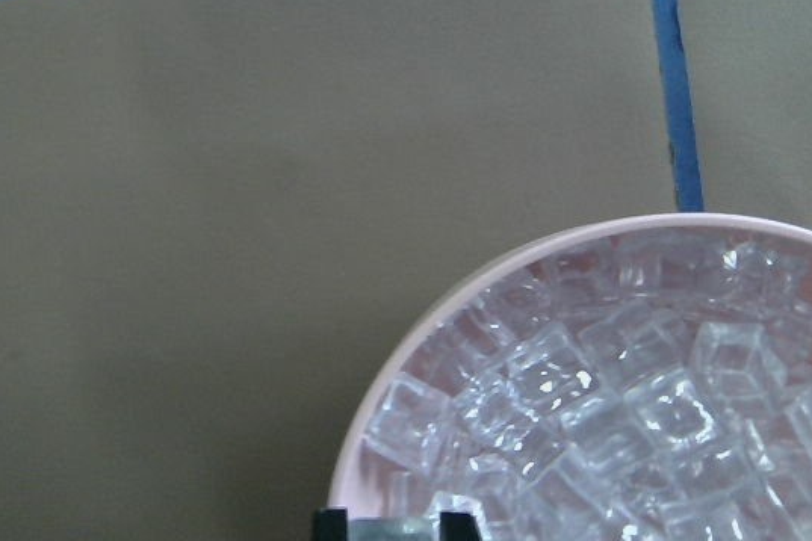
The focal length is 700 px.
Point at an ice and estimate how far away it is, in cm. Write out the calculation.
Position in the image: (741, 370)
Opposite edges: (692, 368), (785, 372)
Size in pixels = sqrt((785 - 692)^2 + (372 - 368)^2) = 93 px
Physical size ≈ 2.9 cm
Depth = focal length * physical size / size in pixels = 700 * 2.9 / 93 = 21.8 cm
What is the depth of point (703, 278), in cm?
22.1
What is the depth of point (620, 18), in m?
0.279
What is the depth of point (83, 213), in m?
0.299
